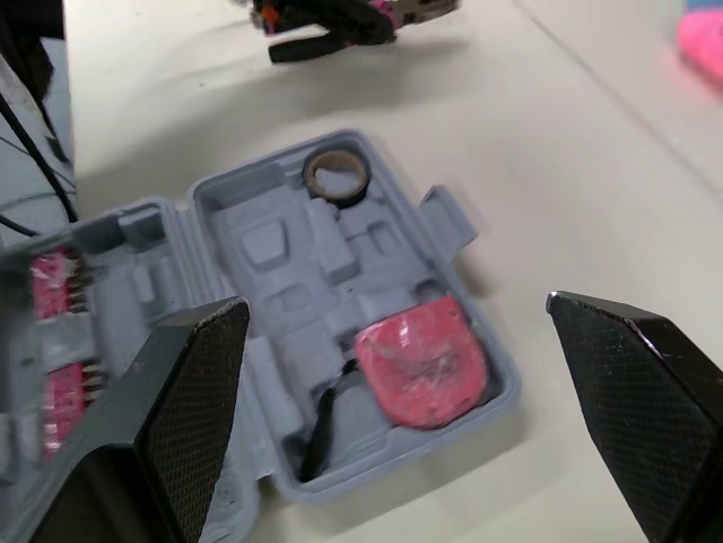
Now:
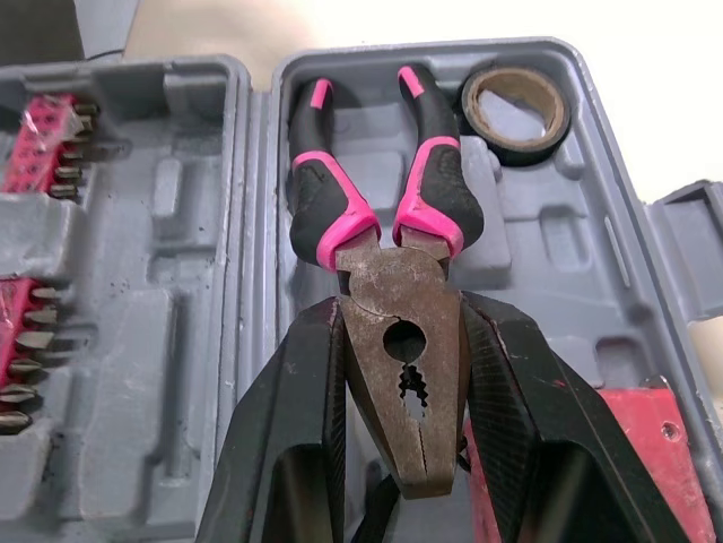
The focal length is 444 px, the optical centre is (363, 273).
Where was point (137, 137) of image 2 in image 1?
[110, 262]
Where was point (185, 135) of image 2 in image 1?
[141, 250]
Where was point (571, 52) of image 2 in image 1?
[359, 135]
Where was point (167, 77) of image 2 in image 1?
[120, 219]
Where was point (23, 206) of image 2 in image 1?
[57, 323]
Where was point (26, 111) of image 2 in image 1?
[33, 268]
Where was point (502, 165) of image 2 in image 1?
[339, 209]
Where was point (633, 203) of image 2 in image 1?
[411, 208]
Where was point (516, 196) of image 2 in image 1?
[352, 223]
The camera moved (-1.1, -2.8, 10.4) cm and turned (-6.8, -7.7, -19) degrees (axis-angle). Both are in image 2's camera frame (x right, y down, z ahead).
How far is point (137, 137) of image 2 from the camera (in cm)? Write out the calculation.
Match in image 1: (110, 262)
Lens distortion: small
With the camera's turn undone = (110, 262) rotated by (6.8, 7.7, 19) degrees = (203, 143)
Parallax in x = 203 - 137 = 66 px
Pixels from centre = 203 - 363 = -160 px
Depth = (focal length × move right - pixels from centre × move ahead) / parallax = (444 × (-1.1) - (-160) × 10.4) / 66 = (-488.4 - (-1664)) / 66 = 1175.6 / 66 = 17.8 cm
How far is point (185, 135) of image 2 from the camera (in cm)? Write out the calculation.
Match in image 1: (141, 250)
Lens distortion: small
With the camera's turn undone = (141, 250) rotated by (6.8, 7.7, 19) degrees = (233, 140)
Parallax in x = 233 - 185 = 48 px
Pixels from centre = 233 - 363 = -130 px
Depth = (focal length × move right - pixels from centre × move ahead) / parallax = (444 × (-1.1) - (-130) × 10.4) / 48 = (-488.4 - (-1352)) / 48 = 863.6 / 48 = 18.0 cm
